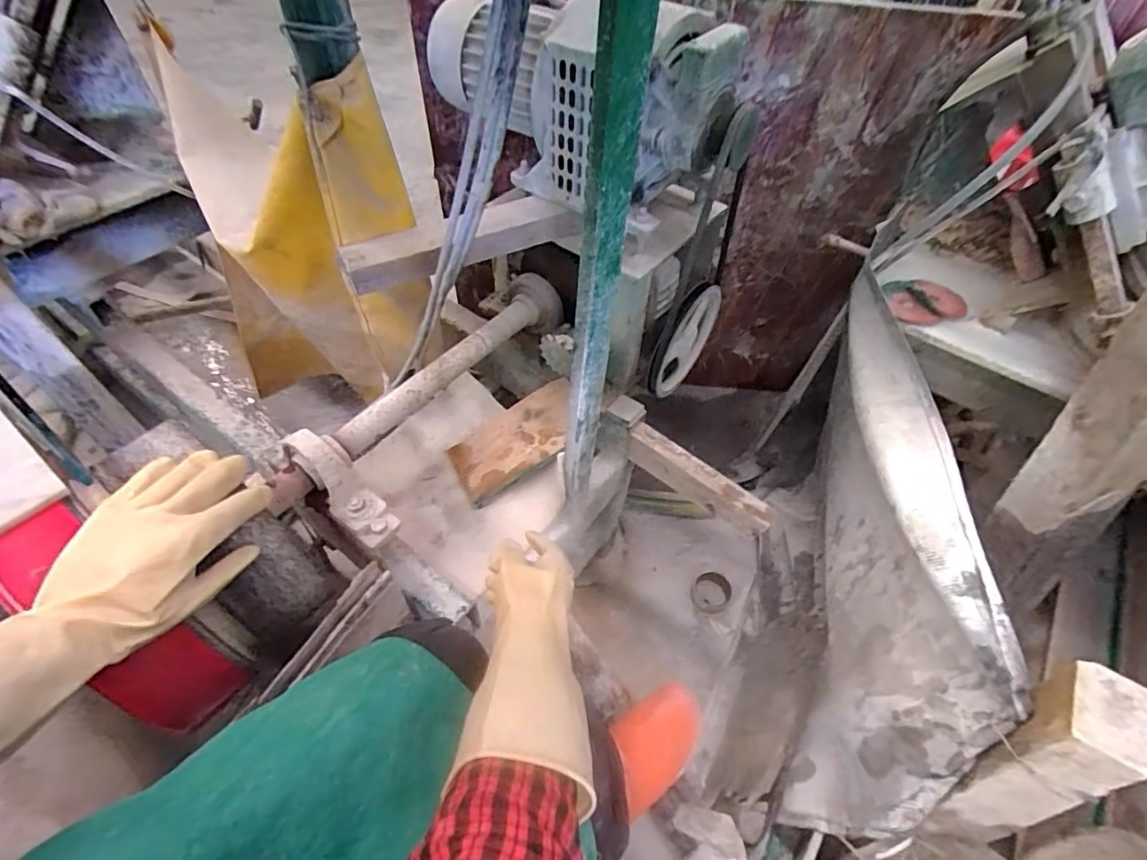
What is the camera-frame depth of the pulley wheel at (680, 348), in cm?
93.5
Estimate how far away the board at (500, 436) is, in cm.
91.0
